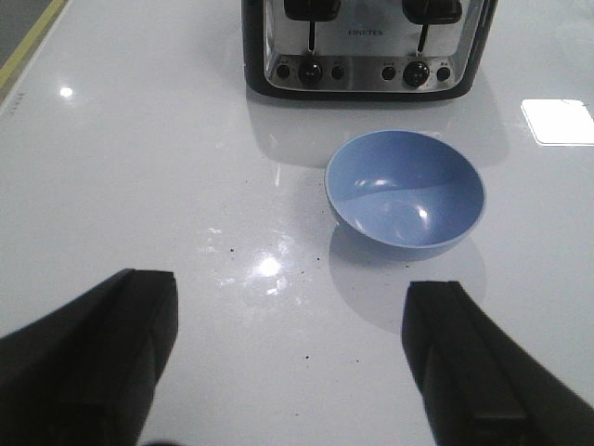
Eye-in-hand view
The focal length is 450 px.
How far does the camera sit from the spot at pixel (x=22, y=409)? Tell me briefly.
Answer:
Depth: 2.6 inches.
distance the spot at pixel (x=467, y=60) and the spot at pixel (x=22, y=409)
Tell me briefly.
Answer:
Around 20.1 inches, point to point.
What's the camera depth reading for the spot at pixel (x=231, y=158)? Tell me briefly.
Answer:
That's 19.1 inches.
How far apart are the spot at pixel (x=293, y=285) and the spot at pixel (x=348, y=408) in real space, point to point? Tell me briefly.
Answer:
About 4.1 inches.
